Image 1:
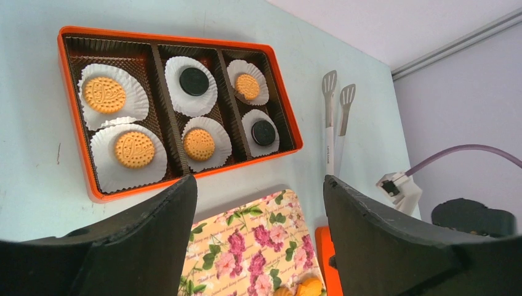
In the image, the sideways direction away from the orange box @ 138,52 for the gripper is right.
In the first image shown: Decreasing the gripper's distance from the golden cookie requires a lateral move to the left.
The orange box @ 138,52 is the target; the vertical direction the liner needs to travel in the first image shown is up.
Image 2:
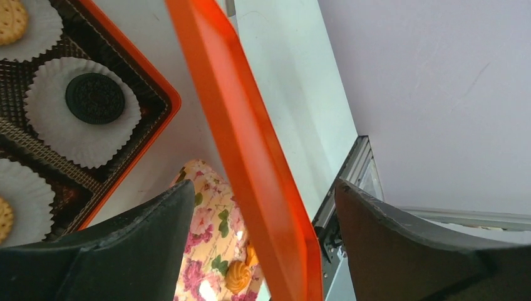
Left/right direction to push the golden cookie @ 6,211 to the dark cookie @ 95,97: right.
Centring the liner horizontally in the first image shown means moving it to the right.
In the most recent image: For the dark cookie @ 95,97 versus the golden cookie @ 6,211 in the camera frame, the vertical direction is up.
